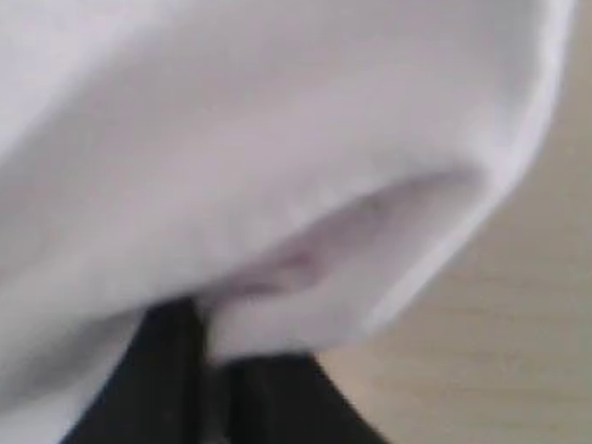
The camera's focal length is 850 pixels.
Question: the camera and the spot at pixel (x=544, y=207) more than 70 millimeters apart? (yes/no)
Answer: yes

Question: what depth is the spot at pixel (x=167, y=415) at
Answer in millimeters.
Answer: 86 millimeters or so.

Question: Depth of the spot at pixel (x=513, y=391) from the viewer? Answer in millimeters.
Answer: About 142 millimeters from the camera.

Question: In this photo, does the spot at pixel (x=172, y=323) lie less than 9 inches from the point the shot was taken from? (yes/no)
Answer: yes

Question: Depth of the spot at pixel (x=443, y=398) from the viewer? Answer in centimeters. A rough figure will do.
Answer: 14 centimeters or so.

